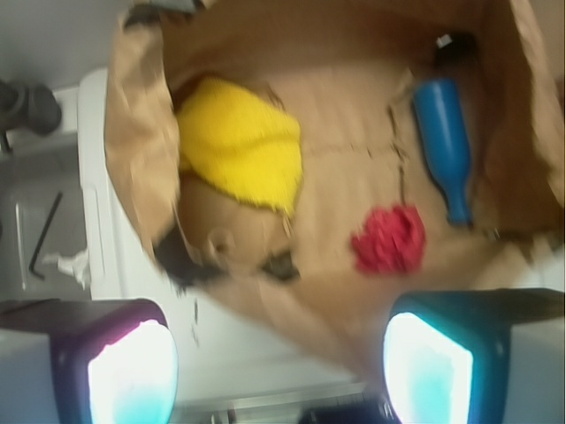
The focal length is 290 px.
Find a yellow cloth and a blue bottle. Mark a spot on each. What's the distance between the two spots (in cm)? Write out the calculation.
Yellow cloth: pixel (240, 143), depth: about 22.0 cm
Blue bottle: pixel (437, 101), depth: about 21.0 cm
Gap in the image plane: about 15.0 cm
Depth gap = 22.0 - 21.0 = 1.0 cm
Straight-line distance = sqrt(gap in the image plane^2 + depth gap^2) = sqrt(15.0^2 + 1.0^2) = 15.0 cm
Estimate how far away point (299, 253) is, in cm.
22.9
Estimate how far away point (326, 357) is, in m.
0.111
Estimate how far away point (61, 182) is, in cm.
29.8
